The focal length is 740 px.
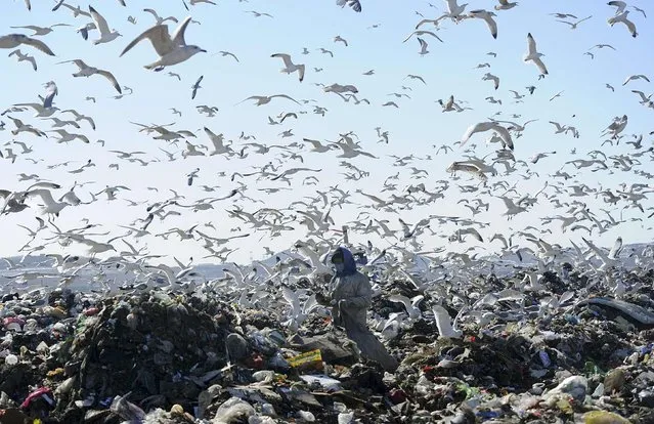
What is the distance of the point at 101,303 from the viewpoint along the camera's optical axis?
7559mm

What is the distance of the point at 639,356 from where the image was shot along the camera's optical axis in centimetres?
936

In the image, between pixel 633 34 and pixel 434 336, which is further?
pixel 633 34

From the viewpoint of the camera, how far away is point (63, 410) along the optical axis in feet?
20.3

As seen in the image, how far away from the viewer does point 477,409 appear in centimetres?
597

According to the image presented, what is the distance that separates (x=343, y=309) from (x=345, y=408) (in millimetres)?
2347

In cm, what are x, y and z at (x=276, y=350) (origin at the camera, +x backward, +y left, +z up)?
(-742, 50, -139)

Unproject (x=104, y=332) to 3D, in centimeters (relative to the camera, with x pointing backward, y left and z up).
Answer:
(-664, 199, -108)

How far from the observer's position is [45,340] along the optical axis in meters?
8.80

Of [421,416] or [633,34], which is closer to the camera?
[421,416]

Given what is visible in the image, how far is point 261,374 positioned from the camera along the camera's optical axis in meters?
6.62

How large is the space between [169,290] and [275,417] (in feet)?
26.1

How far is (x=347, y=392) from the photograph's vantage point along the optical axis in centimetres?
659

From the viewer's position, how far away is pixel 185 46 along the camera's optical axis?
8.20 metres

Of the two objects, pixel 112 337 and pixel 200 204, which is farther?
pixel 200 204

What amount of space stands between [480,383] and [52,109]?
841cm

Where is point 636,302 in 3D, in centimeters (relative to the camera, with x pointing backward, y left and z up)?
(-1537, -640, -188)

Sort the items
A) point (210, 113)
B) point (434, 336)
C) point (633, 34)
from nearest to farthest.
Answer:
point (434, 336)
point (633, 34)
point (210, 113)

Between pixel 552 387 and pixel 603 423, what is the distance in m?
1.90

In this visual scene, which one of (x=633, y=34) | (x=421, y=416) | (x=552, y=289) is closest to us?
(x=421, y=416)

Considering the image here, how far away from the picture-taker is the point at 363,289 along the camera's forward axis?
858 centimetres

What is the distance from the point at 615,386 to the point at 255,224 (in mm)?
11015

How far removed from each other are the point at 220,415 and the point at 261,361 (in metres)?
1.37
